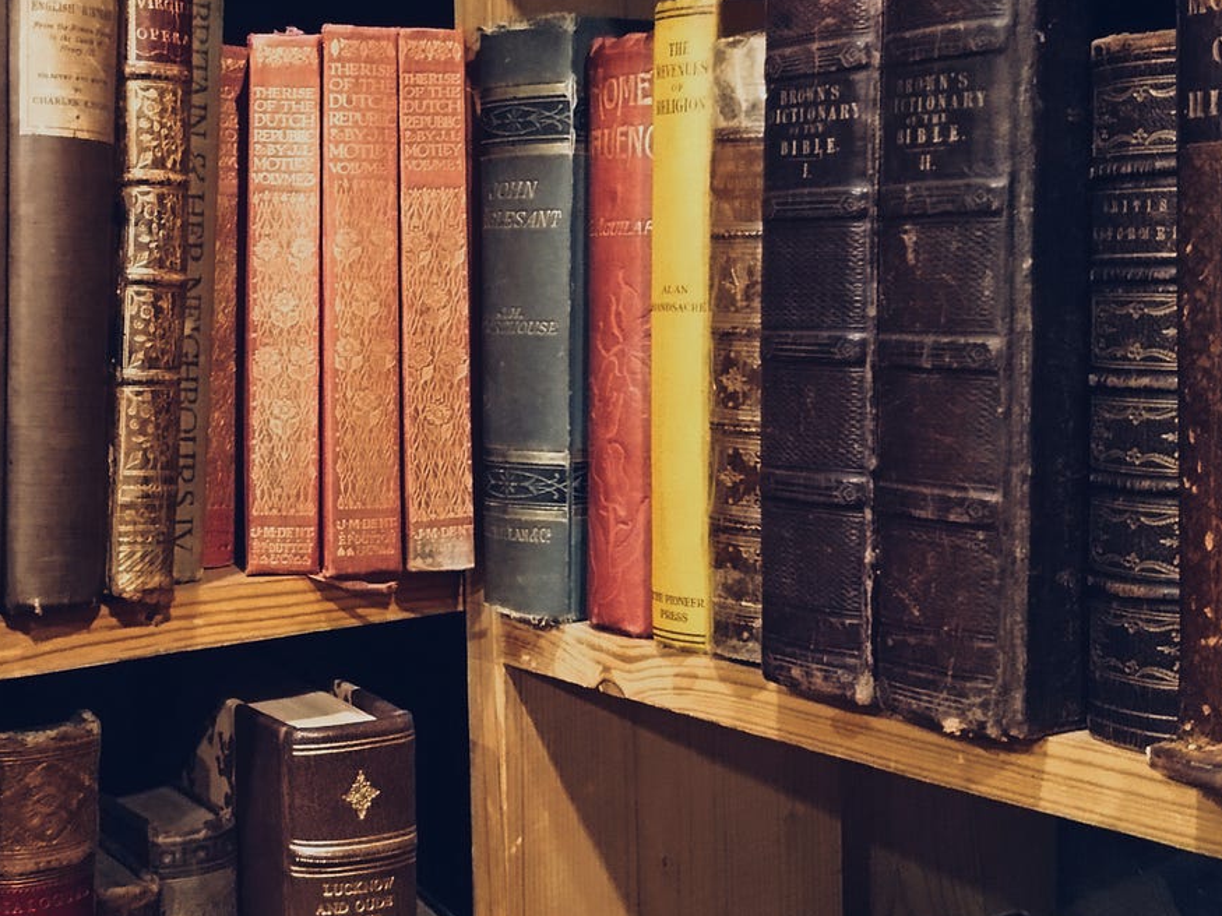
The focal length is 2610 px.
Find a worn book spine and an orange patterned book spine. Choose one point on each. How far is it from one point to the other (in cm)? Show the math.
Worn book spine: pixel (823, 281), depth ≈ 69.4 cm
Orange patterned book spine: pixel (436, 303), depth ≈ 80.6 cm
Gap in the image plane ≈ 10.0 cm
Depth gap = 80.6 − 69.4 = 11.2 cm
Distance = √(gap in the image plane² + depth gap²) = √(10.0² + 11.2²) = 15.0 cm
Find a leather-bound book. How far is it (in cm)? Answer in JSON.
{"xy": [992, 271], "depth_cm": 64.9}
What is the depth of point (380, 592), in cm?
80.7
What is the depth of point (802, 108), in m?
0.702
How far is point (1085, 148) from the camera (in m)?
0.651
